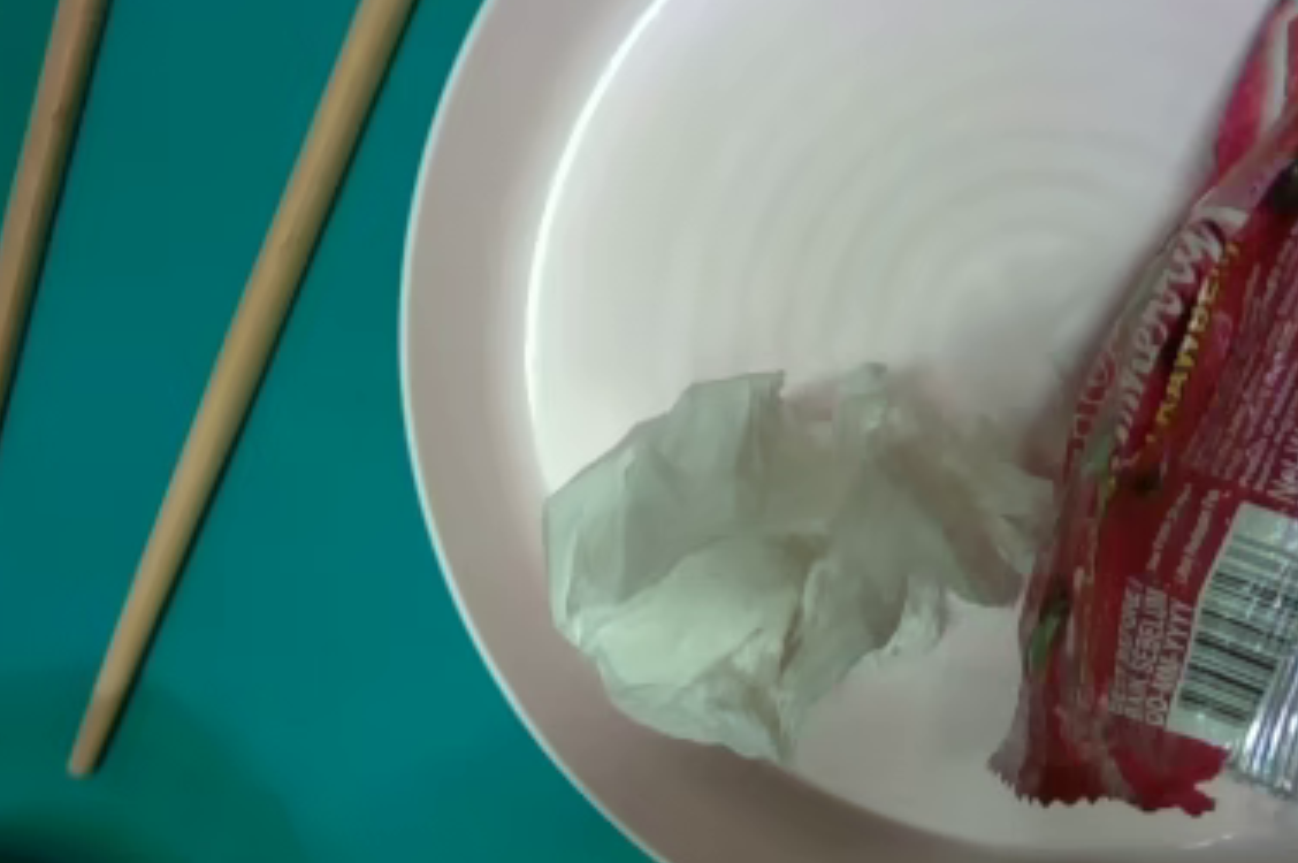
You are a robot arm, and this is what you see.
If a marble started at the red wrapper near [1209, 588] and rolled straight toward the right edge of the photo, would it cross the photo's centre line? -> no
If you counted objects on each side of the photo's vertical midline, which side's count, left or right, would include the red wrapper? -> right
